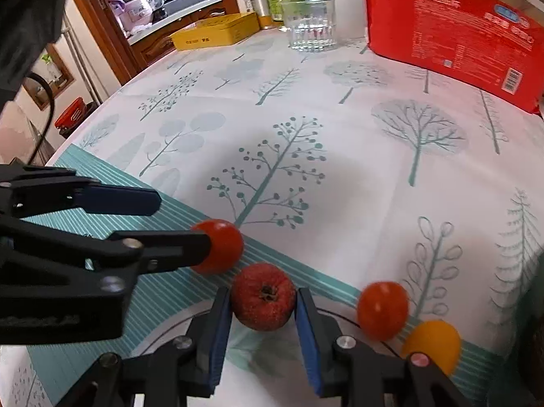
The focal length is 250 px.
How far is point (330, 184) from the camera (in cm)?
17.0
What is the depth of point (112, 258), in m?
0.075
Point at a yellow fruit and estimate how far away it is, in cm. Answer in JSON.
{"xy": [438, 340], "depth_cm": 8.4}
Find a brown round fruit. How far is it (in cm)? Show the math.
Pixel: (262, 294)
Opposite edges: (247, 326), (277, 267)
Apparent size = √((277 - 247)² + (326 - 267)²) = 66 px
True size ≈ 3.1 cm
Depth = focal length × true size / apparent size = 250 × 3.1 / 66 = 11.7 cm
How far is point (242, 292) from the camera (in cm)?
10.9
